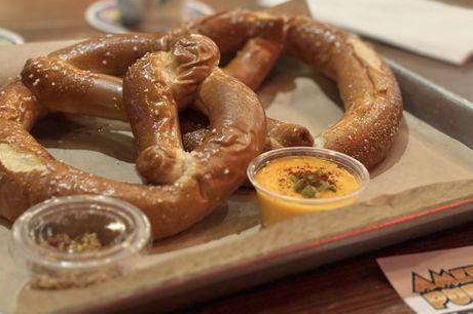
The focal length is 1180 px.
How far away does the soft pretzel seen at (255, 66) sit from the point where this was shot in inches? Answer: 31.7 inches.
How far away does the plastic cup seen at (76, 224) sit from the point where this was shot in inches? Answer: 23.9 inches.
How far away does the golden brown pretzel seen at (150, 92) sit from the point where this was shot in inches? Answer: 26.8 inches.
